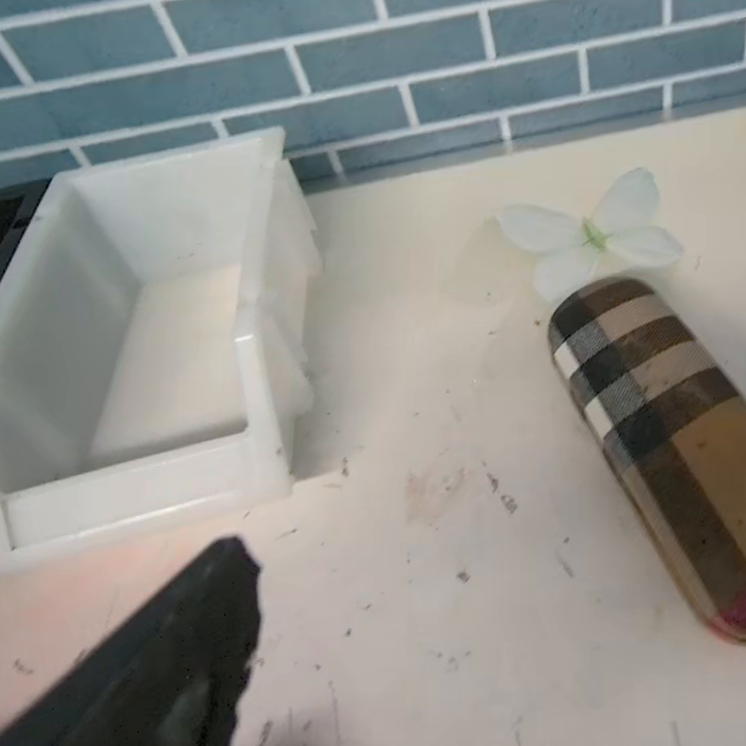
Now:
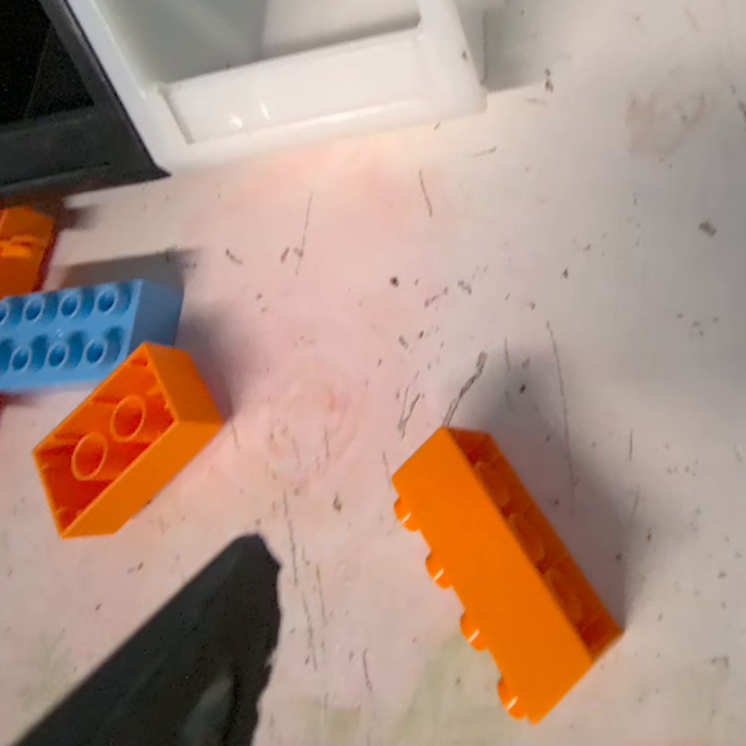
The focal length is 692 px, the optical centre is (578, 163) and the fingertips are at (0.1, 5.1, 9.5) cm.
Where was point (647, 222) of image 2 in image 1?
[417, 578]
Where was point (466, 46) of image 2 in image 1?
[281, 444]
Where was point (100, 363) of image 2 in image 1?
out of view
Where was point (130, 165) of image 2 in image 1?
out of view
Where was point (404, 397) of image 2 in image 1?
out of view
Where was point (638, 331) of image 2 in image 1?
[406, 676]
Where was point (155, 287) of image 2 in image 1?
out of view
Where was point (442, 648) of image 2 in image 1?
out of view
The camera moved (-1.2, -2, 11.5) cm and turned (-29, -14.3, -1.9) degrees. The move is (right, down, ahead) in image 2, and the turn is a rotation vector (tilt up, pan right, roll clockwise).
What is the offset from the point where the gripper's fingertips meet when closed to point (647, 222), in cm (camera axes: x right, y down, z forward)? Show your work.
In image 1: (417, 578)
Lens distortion: small
Without the rotation = (417, 578) rotated by (29, 14.3, 1.9) degrees = (600, 179)
Shift in x = 600 - 647 = -47 px
Pixels from centre = 600 - 578 = 22 px
Depth = (focal length × move right - pixels from centre × move ahead) / shift = (692 × (-1.2) - 22 × 11.5) / (-47) = (-830.4 - 253) / (-47) = -1083.4 / (-47) = 23.1 cm
Right of the camera ≈ 2.3 cm
Down from the camera ≈ 1.8 cm
Offset = (right, down, depth) - fingertips = (2.3, 1.8, 23.1) - (0.1, 5.1, 9.5) = (2.2, -3.3, 13.6) cm
Is that point where the fingertips would close? no
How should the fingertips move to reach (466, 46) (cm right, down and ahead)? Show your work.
In image 1: (281, 444)
Lens distortion: small, but non-square pixels can throw off triangulation
Depth by eye ≈ 22.1 cm
Right of the camera ≈ -3.6 cm
Down from the camera ≈ -3.5 cm
Offset = (right, down, depth) - fingertips = (-3.6, -3.5, 22.1) - (0.1, 5.1, 9.5) = (-3.7, -8.6, 12.6) cm
Is that point where the fingertips would close? no
